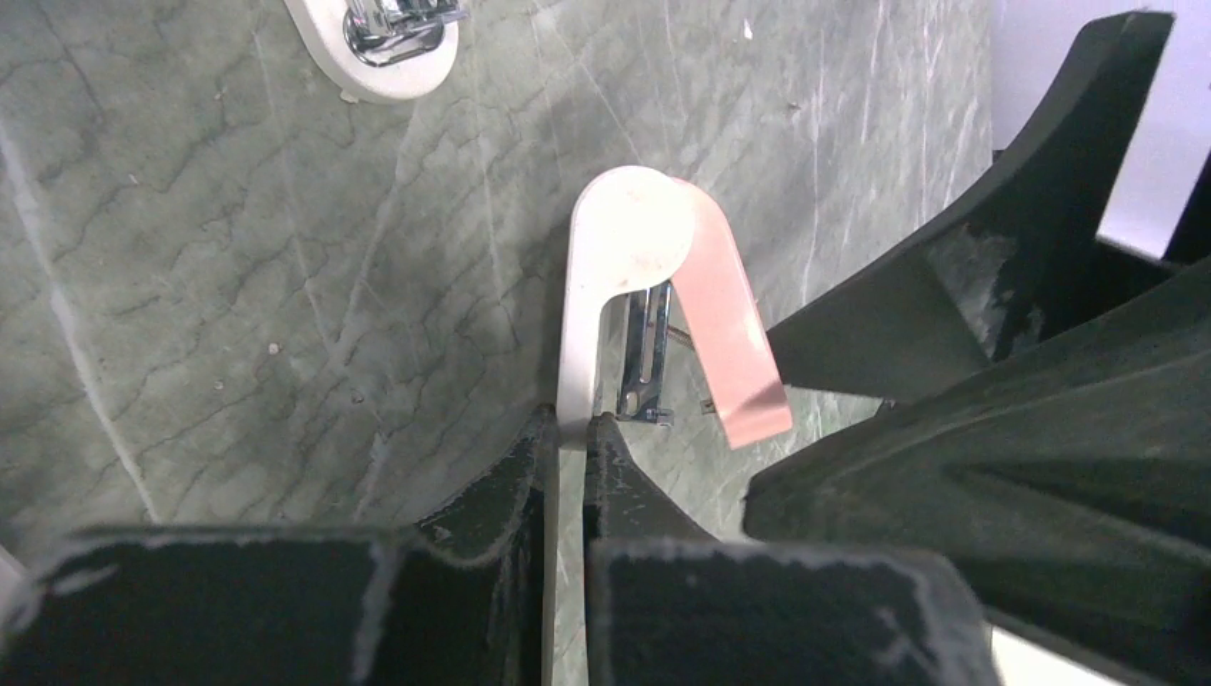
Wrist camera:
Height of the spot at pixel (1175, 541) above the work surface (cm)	12
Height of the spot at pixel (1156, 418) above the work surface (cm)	11
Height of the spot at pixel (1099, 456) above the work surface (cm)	11
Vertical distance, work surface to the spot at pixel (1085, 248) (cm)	9
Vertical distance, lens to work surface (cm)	12
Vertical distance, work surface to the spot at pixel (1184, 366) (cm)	12
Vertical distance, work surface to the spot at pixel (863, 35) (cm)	0
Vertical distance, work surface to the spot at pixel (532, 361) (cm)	0
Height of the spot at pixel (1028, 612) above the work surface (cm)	10
